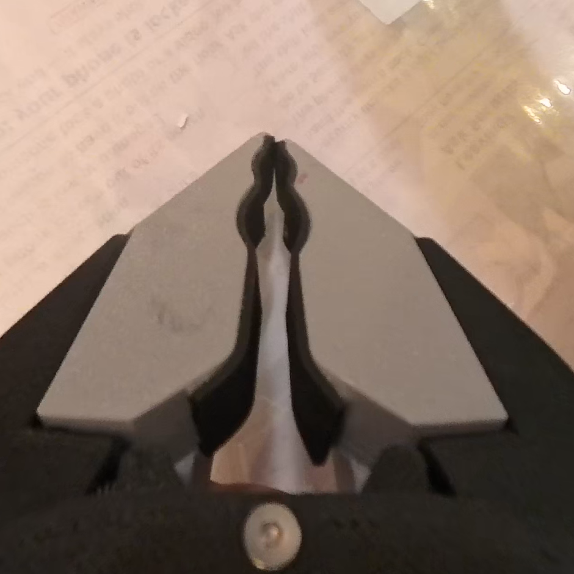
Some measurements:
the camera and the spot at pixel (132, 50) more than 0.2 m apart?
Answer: No
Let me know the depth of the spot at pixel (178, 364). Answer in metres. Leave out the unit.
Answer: 0.075
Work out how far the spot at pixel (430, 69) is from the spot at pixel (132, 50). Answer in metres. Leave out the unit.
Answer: 0.095
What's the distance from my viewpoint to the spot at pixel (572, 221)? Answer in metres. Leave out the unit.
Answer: 0.169
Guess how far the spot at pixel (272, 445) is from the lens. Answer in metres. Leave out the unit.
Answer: 0.154
